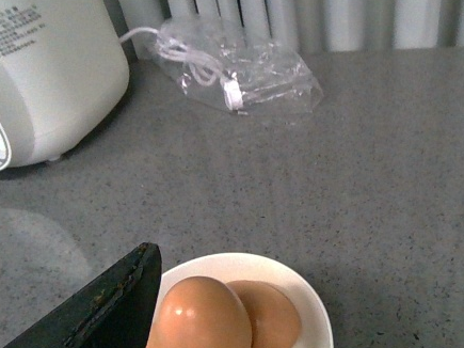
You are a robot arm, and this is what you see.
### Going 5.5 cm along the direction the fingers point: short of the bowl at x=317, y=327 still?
Yep.

